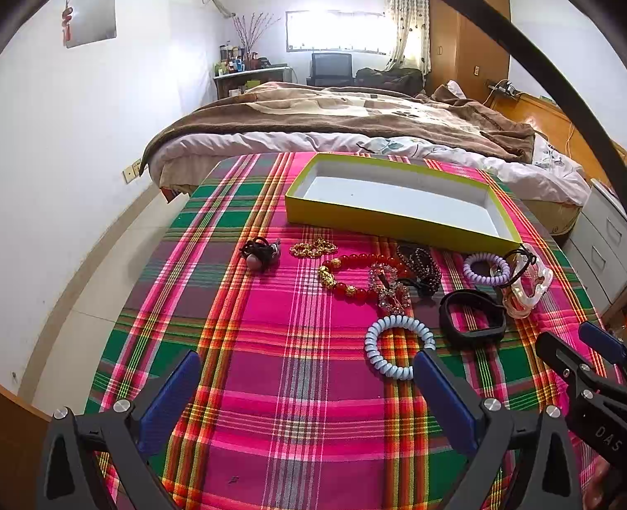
the spot at (163,205) or the yellow tray near (393,227) farther away ... The spot at (163,205)
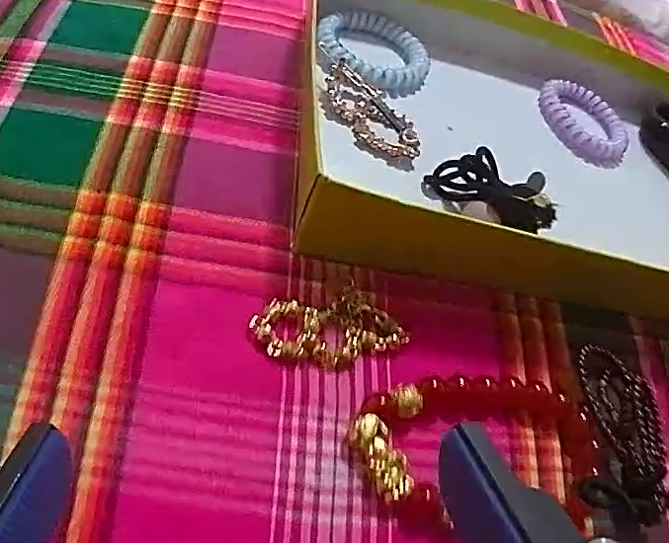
the spot at (580,176) or the spot at (415,314) farther away ... The spot at (580,176)
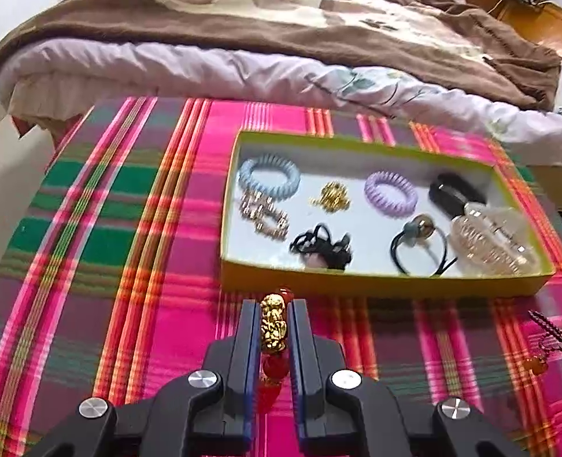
the spot at (73,197) or the tray near (373,281) farther away ... The spot at (73,197)
